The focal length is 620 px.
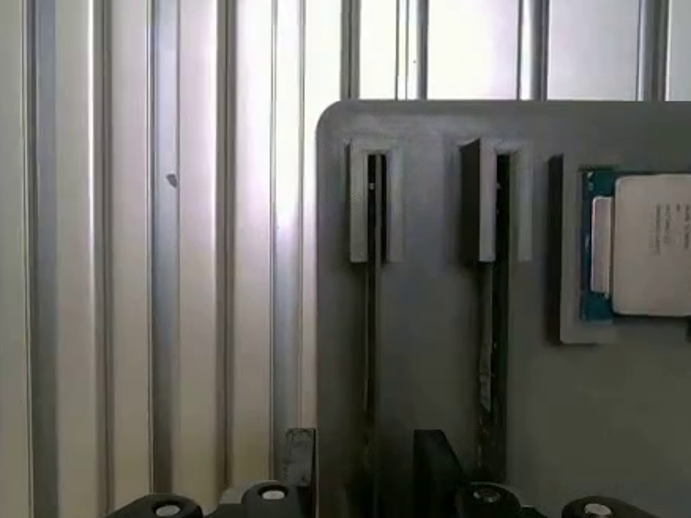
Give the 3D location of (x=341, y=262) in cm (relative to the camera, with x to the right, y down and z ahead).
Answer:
(-0.1, 0.1, 19.7)

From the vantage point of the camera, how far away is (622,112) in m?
0.20

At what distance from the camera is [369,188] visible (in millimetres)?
178

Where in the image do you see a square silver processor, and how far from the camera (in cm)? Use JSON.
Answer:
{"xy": [674, 245], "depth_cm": 18.9}

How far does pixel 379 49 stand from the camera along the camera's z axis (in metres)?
0.20

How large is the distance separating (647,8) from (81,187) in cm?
19.7

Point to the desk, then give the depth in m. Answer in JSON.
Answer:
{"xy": [100, 269], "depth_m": 0.204}

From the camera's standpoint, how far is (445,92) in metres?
0.20

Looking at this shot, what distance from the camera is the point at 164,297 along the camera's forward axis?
0.21 meters

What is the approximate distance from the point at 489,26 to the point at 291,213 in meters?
0.09

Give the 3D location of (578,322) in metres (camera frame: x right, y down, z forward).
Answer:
(0.071, 0.020, 0.192)

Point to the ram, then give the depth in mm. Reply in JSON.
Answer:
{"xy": [371, 346], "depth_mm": 197}

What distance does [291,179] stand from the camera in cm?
20.5

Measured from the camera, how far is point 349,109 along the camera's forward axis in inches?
7.75

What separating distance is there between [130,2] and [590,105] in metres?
0.15

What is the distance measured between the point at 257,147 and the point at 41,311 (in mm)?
91

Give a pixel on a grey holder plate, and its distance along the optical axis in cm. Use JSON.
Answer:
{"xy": [447, 411], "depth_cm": 20.0}

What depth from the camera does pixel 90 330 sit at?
0.20m
